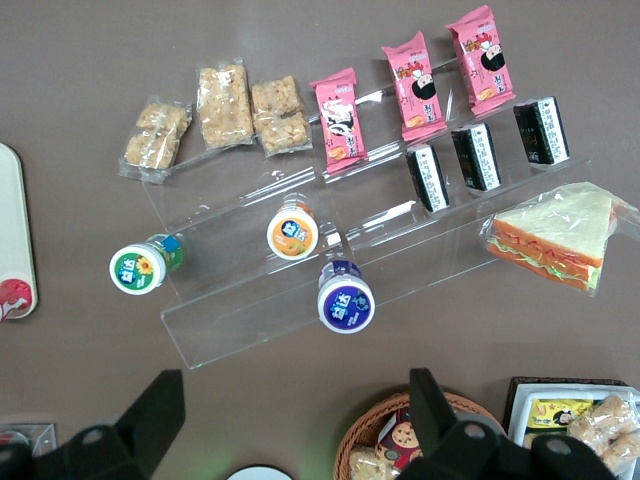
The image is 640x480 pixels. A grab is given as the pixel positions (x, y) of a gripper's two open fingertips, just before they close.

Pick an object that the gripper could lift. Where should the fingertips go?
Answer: [[126, 127], [188, 150]]

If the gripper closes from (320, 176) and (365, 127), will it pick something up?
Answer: Yes

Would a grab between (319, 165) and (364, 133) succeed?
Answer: Yes

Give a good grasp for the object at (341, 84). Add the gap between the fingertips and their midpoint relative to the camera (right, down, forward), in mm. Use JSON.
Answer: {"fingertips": [[314, 130], [363, 120]], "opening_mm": 67, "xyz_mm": [20, -154, 518]}

